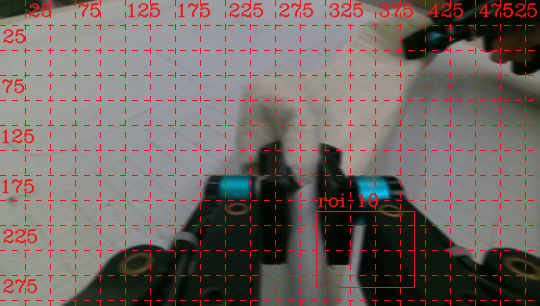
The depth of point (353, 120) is 19.9 cm.
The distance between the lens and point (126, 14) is 34.4 cm.
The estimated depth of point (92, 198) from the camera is 16.2 cm.
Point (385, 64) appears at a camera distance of 26.3 cm.
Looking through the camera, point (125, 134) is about 20.0 cm away.
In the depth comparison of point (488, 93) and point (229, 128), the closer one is point (229, 128).
